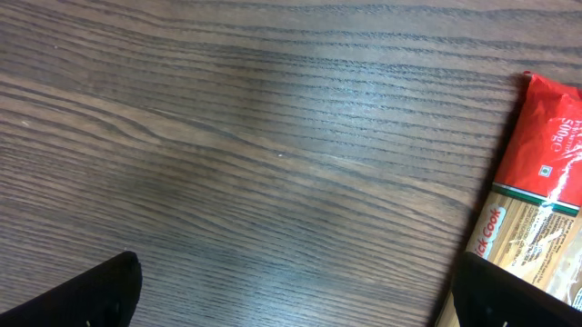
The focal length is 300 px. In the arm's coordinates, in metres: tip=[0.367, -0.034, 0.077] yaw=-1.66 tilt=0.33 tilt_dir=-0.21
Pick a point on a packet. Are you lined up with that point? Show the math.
Packet: pixel (526, 237)
Going straight down, the gripper lands at: (284, 202)
Offset right in the image ≈ 0.129 m
Offset up in the image ≈ -0.012 m
Image right, in the arm's axes = (cos(yaw), sin(yaw)) = (cos(-1.66), sin(-1.66)) = (-0.089, -0.996)
Image up, in the arm's axes = (-sin(yaw), cos(yaw)) = (0.996, -0.089)
Move = offset right × image right + offset up × image up = 0.129 × (-0.089, -0.996) + (-0.012) × (0.996, -0.089) = (-0.023, -0.127) m
Target = tip + move = (0.367, -0.034) + (-0.023, -0.127) = (0.344, -0.161) m
Length of the move = √((-0.023)² + (-0.127)²) = 0.129 m
Lined up (within 0.02 m)? 0.129 ≥ 0.02, so no
